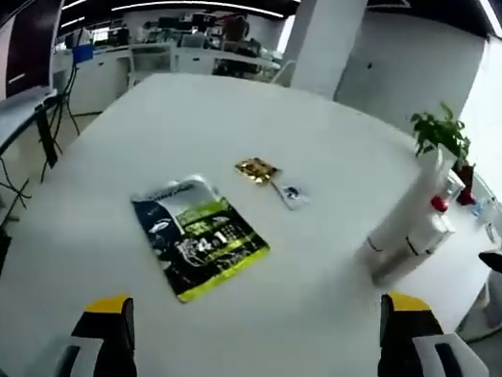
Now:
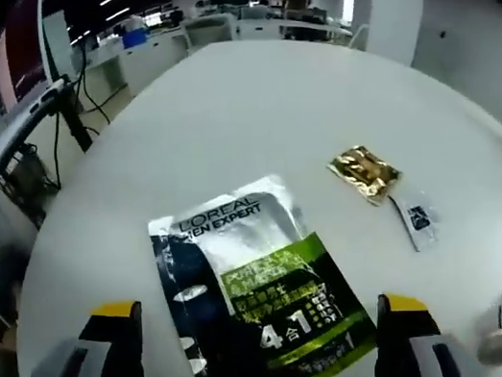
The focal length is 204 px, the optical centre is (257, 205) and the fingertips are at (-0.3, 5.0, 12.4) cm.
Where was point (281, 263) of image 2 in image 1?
[207, 210]
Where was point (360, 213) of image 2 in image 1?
[251, 190]
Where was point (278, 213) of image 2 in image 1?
[204, 189]
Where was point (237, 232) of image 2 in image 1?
[181, 197]
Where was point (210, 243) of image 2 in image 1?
[167, 203]
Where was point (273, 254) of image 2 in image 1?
[202, 206]
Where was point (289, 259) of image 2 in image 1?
[211, 209]
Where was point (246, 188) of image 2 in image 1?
[184, 177]
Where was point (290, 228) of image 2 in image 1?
[211, 196]
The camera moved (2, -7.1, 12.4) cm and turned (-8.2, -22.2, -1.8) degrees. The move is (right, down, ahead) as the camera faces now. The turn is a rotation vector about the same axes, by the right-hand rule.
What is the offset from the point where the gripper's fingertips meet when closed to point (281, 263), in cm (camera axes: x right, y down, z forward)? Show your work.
In image 1: (207, 210)
Lens distortion: small
Without the rotation = (207, 210) rotated by (8.2, 22.2, 1.8) degrees = (288, 180)
Parallax in y = 180 - 263 = -83 px
Pixels from centre = 180 - 205 = -25 px
Depth = (focal length × move down - pixels from centre × move ahead) / parallax = (204 × (-7.1) - (-25) × 12.4) / (-83) = (-1448.4 - (-310)) / (-83) = -1138.4 / (-83) = 13.7 cm
Right of the camera = (x - centre x) × depth / focal length = (281 - 257) × 13.7 / 204 = 1.6 cm
Down from the camera = (y - centre y) × depth / focal length = (263 - 205) × 13.7 / 204 = 3.9 cm
Offset = (right, down, depth) - fingertips = (1.6, 3.9, 13.7) - (-0.3, 5.0, 12.4) = (1.9, -1.1, 1.3) cm
Between the fingers? maybe
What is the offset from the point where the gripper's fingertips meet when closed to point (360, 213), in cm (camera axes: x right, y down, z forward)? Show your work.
In image 1: (251, 190)
Lens distortion: small
Without the rotation = (251, 190) rotated by (8.2, 22.2, 1.8) degrees = (335, 159)
Parallax in y = 159 - 213 = -54 px
Pixels from centre = 159 - 205 = -46 px
Depth = (focal length × move down - pixels from centre × move ahead) / parallax = (204 × (-7.1) - (-46) × 12.4) / (-54) = (-1448.4 - (-570.4)) / (-54) = -878 / (-54) = 16.3 cm
Right of the camera ≈ 9.0 cm
Down from the camera ≈ 0.7 cm
Offset = (right, down, depth) - fingertips = (9.0, 0.7, 16.3) - (-0.3, 5.0, 12.4) = (9.3, -4.3, 3.9) cm
Between the fingers? no
